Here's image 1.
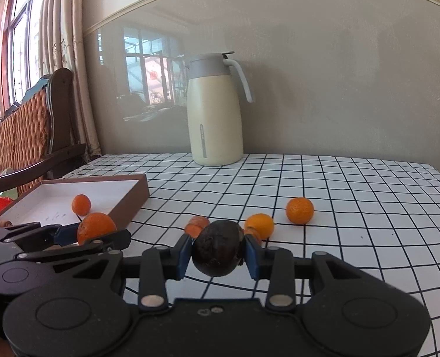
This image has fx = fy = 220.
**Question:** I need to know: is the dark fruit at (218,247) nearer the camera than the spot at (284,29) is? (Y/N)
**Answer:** Y

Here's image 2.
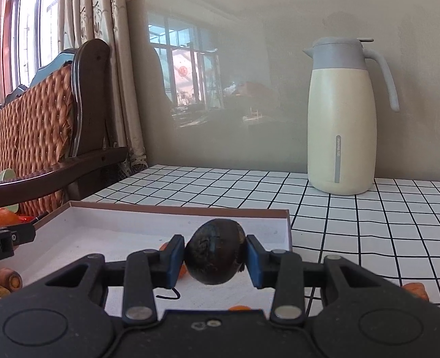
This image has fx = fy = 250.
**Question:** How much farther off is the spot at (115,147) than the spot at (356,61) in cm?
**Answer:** around 32.4 cm

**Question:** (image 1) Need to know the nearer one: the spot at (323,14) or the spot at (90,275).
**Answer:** the spot at (90,275)

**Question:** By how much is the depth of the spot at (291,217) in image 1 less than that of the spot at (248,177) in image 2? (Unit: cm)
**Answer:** 25.8 cm

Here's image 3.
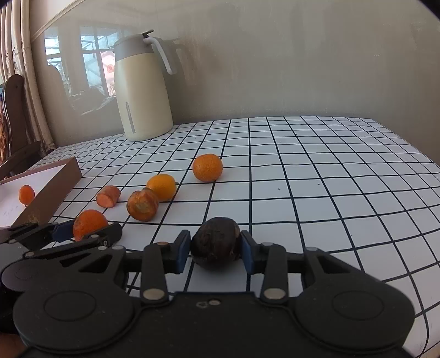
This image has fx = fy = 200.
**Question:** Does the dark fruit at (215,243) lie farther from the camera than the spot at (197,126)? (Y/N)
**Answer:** N

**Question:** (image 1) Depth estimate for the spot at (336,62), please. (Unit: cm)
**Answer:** around 45.3 cm

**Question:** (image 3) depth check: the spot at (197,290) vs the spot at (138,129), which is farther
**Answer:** the spot at (138,129)

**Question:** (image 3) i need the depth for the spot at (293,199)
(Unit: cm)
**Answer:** around 21.5 cm

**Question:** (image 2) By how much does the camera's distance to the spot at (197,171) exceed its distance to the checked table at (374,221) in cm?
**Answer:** around 30.6 cm

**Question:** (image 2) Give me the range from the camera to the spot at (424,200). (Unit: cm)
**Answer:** around 33.7 cm

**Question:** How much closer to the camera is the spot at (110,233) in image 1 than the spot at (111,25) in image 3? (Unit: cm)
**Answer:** 26.4 cm

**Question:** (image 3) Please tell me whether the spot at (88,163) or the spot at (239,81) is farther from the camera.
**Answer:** the spot at (239,81)

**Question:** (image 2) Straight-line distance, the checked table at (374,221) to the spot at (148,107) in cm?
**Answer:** around 64.5 cm

